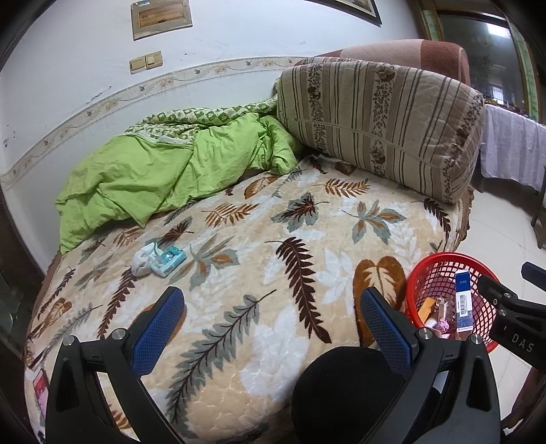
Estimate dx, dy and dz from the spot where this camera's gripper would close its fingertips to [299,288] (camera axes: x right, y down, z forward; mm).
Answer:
(42, 58, 183)

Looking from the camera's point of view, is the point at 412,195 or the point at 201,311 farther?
the point at 412,195

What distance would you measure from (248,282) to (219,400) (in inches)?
7.82

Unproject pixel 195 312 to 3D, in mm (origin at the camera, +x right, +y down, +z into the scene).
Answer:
(-124, 136, 305)

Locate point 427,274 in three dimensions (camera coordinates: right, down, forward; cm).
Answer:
(27.9, 8.3, 29.7)

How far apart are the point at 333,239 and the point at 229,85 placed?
3.320 feet

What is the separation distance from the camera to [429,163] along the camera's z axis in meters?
0.384

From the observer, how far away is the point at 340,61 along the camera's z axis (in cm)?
48.9

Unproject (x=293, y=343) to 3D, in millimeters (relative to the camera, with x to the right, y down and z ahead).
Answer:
(27, 150, 244)

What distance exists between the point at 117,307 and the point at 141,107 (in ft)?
2.992

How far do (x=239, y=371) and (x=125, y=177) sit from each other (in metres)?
0.679

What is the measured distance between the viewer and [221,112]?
0.820 m

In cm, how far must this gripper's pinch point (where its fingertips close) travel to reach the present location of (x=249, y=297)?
20.3

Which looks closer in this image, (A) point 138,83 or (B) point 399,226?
(B) point 399,226

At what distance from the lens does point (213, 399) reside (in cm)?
18.5

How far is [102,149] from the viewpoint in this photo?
24.23 inches

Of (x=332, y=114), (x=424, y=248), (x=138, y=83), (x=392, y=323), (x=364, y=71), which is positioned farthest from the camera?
(x=138, y=83)

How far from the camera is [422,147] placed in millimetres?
387

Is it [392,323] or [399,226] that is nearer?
[392,323]

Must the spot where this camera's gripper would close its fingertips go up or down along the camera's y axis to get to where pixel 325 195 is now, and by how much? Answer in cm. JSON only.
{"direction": "up", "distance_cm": 12.3}

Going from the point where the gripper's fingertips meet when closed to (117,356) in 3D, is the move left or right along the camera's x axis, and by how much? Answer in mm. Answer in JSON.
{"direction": "left", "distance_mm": 55}

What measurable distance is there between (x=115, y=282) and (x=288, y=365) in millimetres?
428

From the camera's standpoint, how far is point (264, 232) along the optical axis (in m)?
0.466

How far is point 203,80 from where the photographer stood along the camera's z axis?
2.775 ft

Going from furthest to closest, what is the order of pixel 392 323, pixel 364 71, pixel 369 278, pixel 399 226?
pixel 364 71 → pixel 399 226 → pixel 369 278 → pixel 392 323

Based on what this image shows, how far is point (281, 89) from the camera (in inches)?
28.26

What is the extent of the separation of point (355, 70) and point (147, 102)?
2.995 ft
